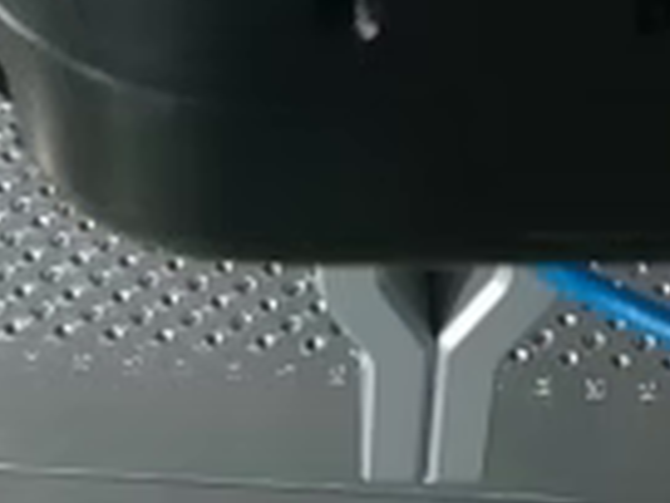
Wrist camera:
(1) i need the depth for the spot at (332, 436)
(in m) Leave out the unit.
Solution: 0.554
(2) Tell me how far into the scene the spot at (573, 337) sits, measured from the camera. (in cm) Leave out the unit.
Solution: 59.3
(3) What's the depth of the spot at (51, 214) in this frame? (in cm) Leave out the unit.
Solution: 63.5
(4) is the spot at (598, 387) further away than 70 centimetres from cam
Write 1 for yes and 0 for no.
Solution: 0
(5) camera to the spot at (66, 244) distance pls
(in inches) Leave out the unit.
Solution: 24.5
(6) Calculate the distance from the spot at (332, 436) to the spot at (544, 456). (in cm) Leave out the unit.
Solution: 7.9
